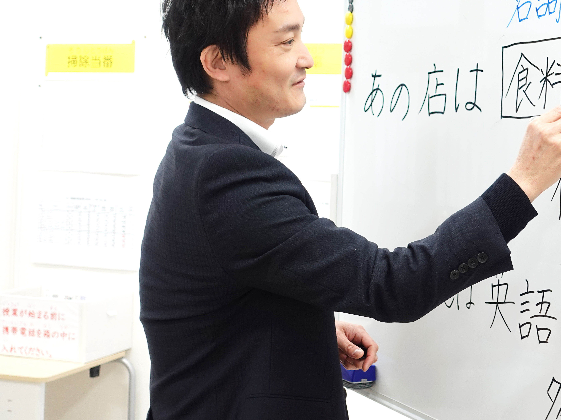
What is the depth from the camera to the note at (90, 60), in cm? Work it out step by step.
Opposite edges: (45, 59), (134, 56)
Physical span parallel to the image plane ≈ 29.1 cm
Apparent span = √((134 - 45)² + (59 - 56)²) = 89 px
Focal length ≈ 1030 px
Distance = focal length · physical span / apparent span = 1030 · 29.1 / 89 = 336.8 cm
